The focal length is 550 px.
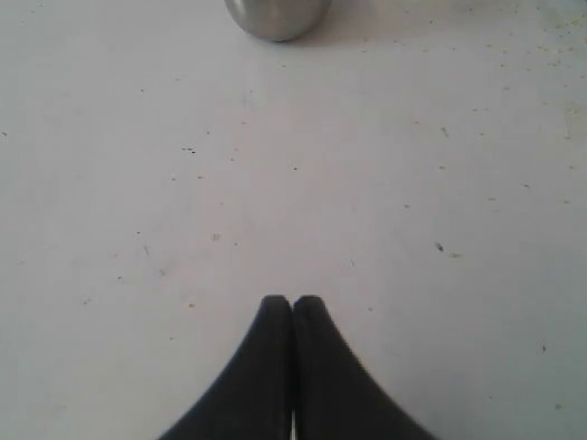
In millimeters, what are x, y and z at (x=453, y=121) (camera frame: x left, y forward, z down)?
(-86, 296, -53)

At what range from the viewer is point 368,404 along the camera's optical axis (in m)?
0.078

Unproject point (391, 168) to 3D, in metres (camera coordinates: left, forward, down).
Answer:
(-0.050, 0.280, -0.027)

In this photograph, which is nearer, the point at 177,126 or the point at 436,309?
the point at 436,309

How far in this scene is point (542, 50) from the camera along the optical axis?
0.327 meters

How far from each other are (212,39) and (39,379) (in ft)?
0.781

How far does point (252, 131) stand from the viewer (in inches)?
12.05

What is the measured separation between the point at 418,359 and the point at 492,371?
2.7cm

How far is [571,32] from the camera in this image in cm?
33.5

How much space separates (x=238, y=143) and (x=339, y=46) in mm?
103

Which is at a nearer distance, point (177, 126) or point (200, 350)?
point (200, 350)

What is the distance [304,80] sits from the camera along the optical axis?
0.329 meters

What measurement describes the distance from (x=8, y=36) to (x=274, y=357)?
1.307 ft

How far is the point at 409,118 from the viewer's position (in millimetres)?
300

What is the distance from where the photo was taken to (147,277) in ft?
0.824

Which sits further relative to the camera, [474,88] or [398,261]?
[474,88]

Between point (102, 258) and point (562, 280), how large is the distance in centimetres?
20.3

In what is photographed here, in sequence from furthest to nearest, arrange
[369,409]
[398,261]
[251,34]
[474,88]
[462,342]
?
[251,34]
[474,88]
[398,261]
[462,342]
[369,409]

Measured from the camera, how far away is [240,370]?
3.43 inches

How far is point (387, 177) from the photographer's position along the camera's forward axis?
276 millimetres

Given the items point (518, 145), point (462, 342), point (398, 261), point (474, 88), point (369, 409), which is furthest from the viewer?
point (474, 88)

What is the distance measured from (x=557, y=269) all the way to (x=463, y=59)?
14.8 cm

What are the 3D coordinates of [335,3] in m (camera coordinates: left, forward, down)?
(-0.030, 0.379, -0.151)
